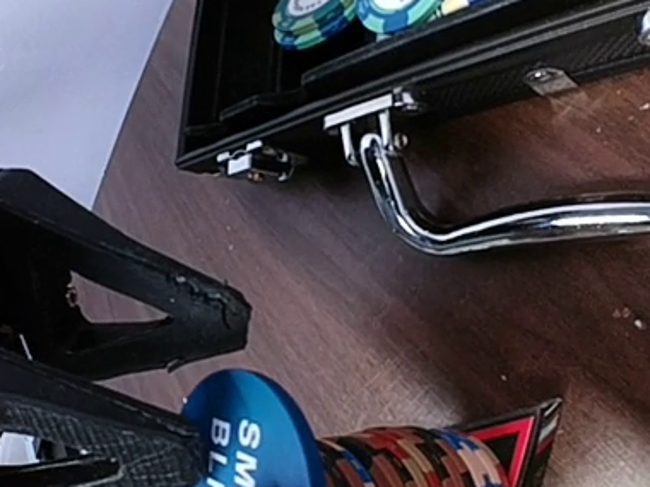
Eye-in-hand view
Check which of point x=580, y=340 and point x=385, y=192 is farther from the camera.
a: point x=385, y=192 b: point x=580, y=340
a
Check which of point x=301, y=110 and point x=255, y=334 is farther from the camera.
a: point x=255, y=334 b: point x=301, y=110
a
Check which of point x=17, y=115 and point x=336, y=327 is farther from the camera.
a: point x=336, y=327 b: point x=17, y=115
b
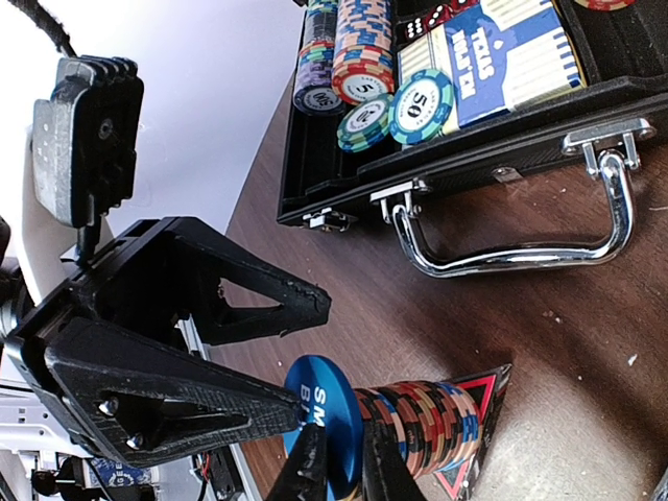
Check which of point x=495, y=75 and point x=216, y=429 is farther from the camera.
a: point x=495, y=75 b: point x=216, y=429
a
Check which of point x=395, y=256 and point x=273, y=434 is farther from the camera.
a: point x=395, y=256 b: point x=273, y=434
a
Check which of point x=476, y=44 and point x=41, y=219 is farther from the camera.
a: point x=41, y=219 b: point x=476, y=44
b
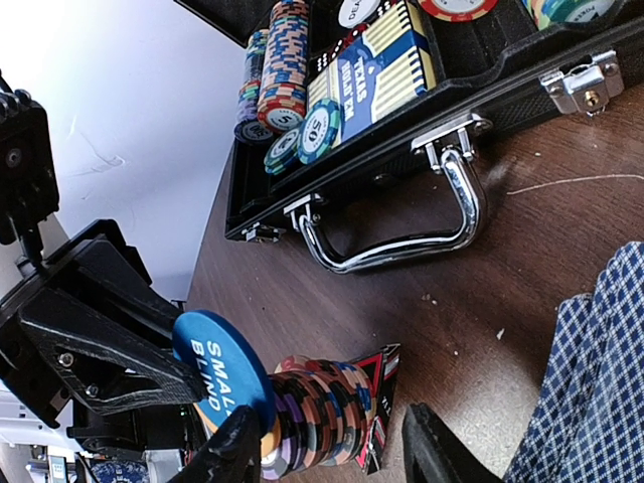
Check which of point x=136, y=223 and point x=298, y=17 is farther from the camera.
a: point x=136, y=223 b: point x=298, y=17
a
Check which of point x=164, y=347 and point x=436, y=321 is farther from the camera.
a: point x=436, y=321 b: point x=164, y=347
a
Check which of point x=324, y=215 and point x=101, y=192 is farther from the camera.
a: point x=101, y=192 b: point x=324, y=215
a
